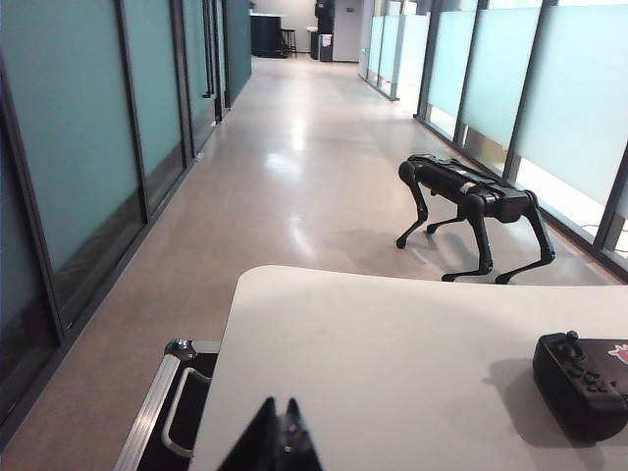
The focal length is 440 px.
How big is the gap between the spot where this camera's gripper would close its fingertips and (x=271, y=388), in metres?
0.331

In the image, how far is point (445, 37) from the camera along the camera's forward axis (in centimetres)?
435.1

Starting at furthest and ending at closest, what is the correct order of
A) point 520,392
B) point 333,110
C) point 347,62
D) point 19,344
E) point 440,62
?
point 347,62 → point 333,110 → point 440,62 → point 19,344 → point 520,392

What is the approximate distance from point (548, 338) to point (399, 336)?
0.146 meters

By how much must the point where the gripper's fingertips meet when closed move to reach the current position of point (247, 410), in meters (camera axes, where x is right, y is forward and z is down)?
(-0.055, 0.289, 0.112)

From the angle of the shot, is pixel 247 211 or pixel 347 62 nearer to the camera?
pixel 247 211

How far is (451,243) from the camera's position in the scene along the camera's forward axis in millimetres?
2329

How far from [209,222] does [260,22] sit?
526.2cm

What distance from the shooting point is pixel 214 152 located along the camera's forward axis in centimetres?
360.4

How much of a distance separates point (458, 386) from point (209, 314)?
136.4cm

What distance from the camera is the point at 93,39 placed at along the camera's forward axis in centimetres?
160.7

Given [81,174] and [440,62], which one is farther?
[440,62]

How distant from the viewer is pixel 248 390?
405 millimetres

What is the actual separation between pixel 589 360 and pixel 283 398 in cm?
29.0

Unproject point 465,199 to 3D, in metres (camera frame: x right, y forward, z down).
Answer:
(0.565, 1.758, -0.146)

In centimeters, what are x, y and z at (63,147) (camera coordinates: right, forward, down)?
(-82.1, 142.0, -28.2)

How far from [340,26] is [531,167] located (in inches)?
189.25

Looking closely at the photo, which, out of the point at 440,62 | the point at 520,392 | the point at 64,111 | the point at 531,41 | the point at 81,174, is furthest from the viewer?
the point at 440,62

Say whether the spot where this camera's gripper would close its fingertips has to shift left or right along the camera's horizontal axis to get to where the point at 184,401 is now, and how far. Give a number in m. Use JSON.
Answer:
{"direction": "left", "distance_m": 0.125}

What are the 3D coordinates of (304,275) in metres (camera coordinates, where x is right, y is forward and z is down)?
(-0.024, 0.594, 0.052)

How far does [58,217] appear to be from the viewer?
1400 millimetres

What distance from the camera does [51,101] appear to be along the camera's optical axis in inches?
52.57

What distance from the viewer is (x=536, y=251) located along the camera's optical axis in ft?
7.528

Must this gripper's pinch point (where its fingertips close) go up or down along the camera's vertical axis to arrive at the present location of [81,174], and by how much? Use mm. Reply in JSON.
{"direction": "up", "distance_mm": 255}

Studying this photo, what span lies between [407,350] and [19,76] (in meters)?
1.249

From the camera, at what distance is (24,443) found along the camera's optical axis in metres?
1.129
